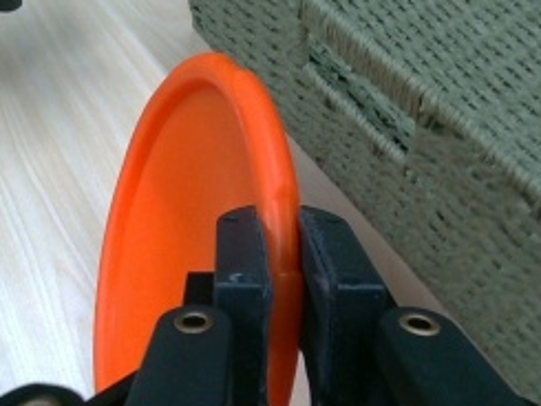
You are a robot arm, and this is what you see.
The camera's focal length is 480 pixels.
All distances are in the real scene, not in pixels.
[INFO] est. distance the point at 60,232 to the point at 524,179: 27.1 cm
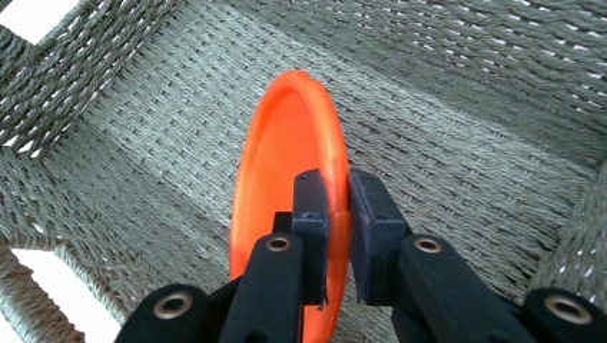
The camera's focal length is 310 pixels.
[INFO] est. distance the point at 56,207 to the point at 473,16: 30.8 cm
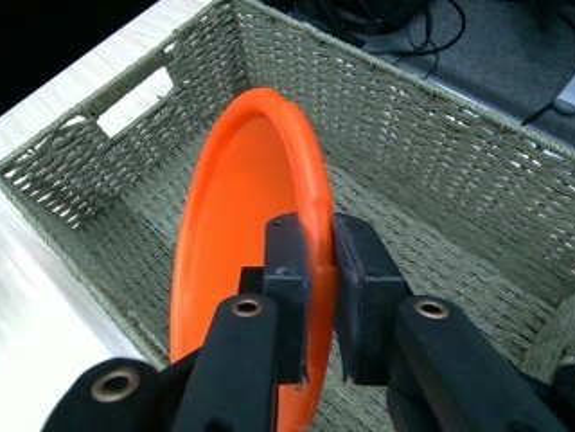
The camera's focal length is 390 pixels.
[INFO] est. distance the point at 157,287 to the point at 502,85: 164.0 cm
